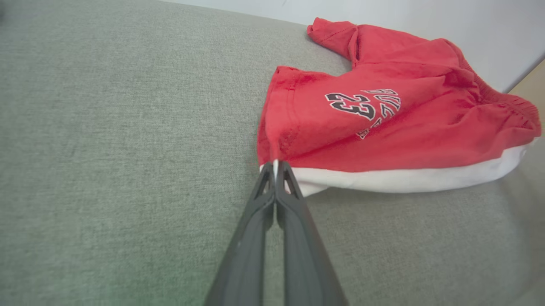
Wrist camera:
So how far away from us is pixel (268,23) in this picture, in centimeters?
about 31.4 centimeters
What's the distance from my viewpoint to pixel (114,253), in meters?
about 0.097 meters
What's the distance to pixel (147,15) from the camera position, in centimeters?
about 23.5 centimeters
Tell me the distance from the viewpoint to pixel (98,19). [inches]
about 8.0 inches
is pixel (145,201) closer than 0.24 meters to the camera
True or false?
true
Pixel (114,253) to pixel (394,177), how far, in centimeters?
about 18.4 centimeters
